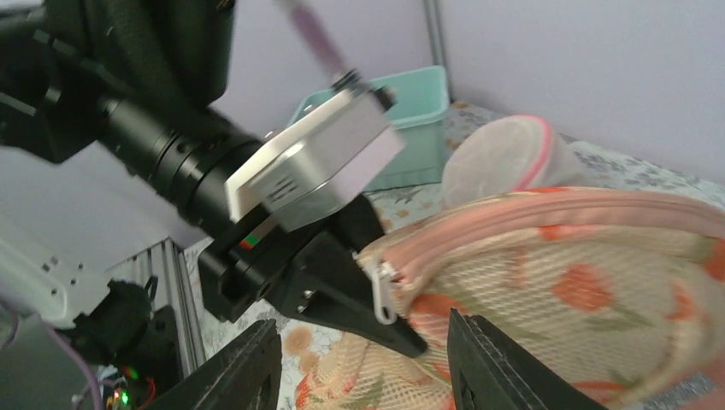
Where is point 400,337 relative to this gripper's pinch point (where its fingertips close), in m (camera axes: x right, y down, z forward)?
(0.015, 0.027, 0.077)

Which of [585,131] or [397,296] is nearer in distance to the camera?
[397,296]

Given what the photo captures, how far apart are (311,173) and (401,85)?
666 mm

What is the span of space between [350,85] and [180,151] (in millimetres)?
103

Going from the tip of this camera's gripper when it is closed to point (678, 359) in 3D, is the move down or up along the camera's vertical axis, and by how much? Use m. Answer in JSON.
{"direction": "down", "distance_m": 0.023}

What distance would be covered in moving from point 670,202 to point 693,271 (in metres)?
0.029

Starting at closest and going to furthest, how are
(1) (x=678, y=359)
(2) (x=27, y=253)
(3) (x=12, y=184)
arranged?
(1) (x=678, y=359), (2) (x=27, y=253), (3) (x=12, y=184)

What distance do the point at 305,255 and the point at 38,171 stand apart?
691 mm

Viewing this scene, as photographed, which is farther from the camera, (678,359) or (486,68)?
(486,68)

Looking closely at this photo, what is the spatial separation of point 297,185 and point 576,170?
41.0 centimetres

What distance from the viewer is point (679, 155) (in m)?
0.526

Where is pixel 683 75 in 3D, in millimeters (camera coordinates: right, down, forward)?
(413, -172, 470)

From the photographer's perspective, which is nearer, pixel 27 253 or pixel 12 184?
pixel 27 253

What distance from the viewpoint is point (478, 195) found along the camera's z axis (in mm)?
467

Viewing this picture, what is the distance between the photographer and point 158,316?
585mm

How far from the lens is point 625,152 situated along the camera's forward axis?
0.595 m

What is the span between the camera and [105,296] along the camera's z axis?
1.409 ft

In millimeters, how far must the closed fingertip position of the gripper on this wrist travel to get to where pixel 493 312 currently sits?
65

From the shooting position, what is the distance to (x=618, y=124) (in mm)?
582

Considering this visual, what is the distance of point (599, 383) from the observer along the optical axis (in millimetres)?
145

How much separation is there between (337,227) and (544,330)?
3.82 inches

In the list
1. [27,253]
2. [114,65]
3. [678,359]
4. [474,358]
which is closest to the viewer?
[474,358]

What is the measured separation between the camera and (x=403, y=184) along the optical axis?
0.675 metres

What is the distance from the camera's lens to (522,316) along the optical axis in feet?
0.447

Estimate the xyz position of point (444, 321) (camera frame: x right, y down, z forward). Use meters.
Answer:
(0.033, 0.047, 0.152)

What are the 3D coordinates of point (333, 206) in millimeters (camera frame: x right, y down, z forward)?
(-10, -1, 117)

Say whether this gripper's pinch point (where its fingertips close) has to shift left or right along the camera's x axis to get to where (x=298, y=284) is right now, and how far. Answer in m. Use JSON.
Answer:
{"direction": "left", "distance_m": 0.031}
